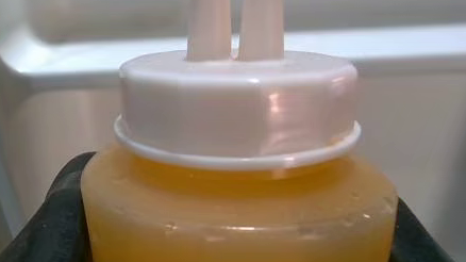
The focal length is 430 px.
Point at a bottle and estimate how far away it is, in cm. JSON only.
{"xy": [239, 229], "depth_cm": 5.2}
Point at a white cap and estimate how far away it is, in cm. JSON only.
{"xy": [270, 109], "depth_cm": 5.4}
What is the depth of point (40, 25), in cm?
17.6
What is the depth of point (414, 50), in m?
0.166
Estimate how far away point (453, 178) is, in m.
0.275
